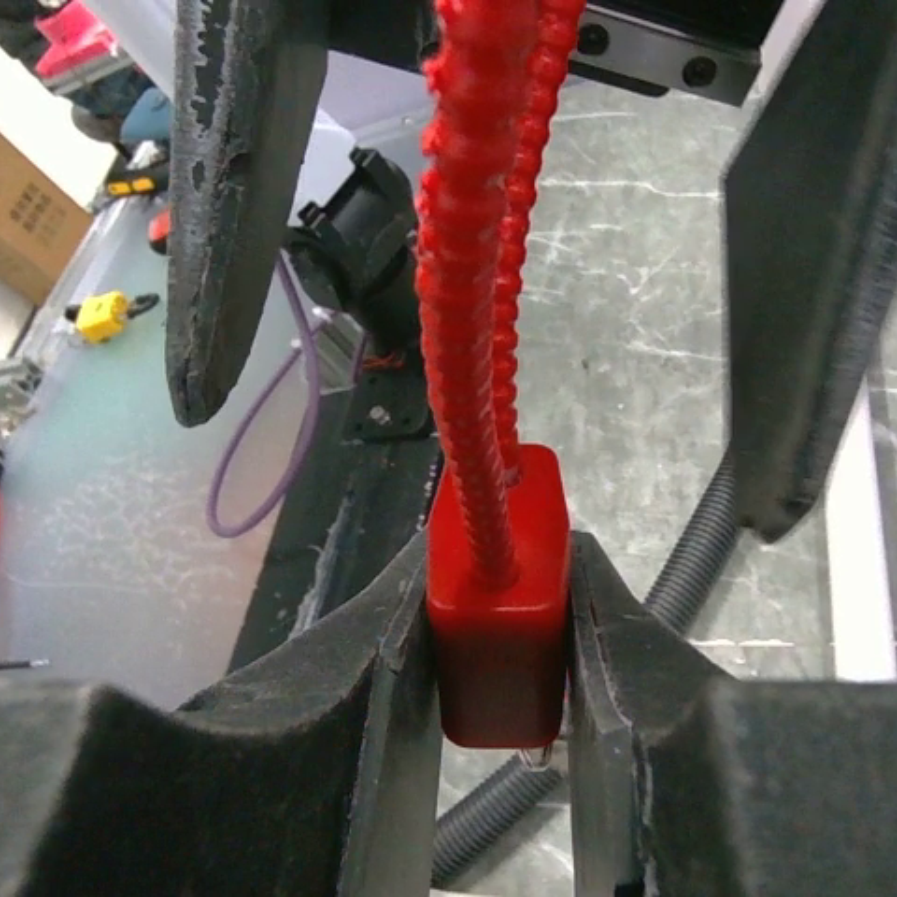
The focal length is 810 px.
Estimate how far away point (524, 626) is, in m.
0.105
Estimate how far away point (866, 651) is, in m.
0.340
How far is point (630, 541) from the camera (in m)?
0.445
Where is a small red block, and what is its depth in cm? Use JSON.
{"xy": [501, 640], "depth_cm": 10.6}
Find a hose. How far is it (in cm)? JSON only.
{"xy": [475, 823], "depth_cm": 37.3}
